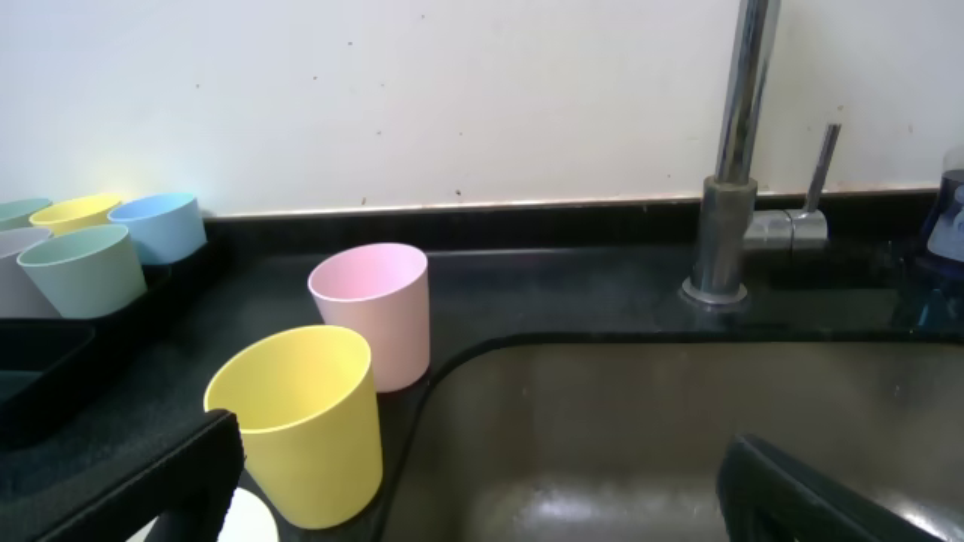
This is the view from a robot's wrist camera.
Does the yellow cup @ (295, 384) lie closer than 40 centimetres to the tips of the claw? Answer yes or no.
yes
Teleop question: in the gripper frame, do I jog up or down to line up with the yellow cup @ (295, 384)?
down
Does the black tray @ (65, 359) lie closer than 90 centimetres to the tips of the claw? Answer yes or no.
yes
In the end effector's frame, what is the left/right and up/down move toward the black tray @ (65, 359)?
28.9 centimetres left / 13.3 centimetres down
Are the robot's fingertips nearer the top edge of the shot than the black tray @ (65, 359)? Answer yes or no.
no
